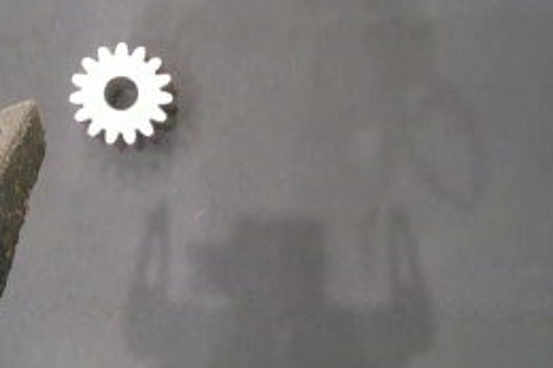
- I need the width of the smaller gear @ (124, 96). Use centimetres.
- Approx. 4.1 centimeters
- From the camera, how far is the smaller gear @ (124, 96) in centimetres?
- Approx. 30.1 centimeters
